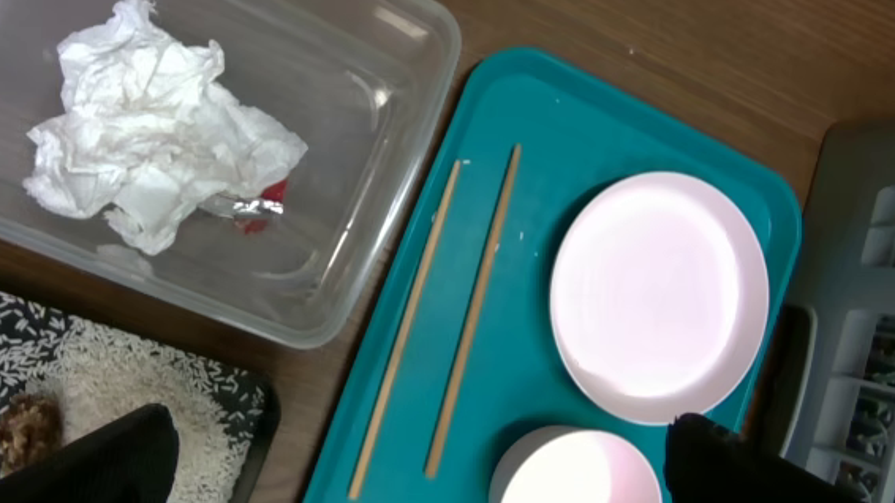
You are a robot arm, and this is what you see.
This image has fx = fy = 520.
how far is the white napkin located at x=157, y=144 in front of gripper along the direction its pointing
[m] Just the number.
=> 0.194
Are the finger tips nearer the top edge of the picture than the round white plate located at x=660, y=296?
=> no
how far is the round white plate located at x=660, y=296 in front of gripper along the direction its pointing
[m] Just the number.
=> 0.269
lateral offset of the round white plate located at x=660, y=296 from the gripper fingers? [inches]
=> right: 7.2
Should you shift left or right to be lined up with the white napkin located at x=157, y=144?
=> left
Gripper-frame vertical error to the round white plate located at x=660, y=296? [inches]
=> down: 5.2
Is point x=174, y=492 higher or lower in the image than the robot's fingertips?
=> lower
